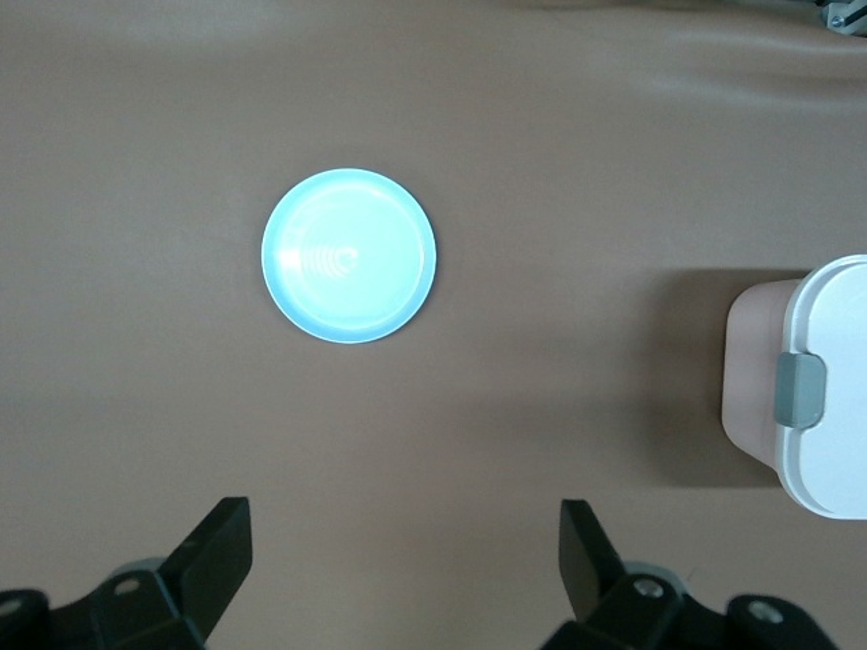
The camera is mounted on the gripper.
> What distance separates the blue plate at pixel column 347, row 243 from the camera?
It's roughly 0.571 m from the lens.
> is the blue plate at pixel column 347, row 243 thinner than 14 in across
yes
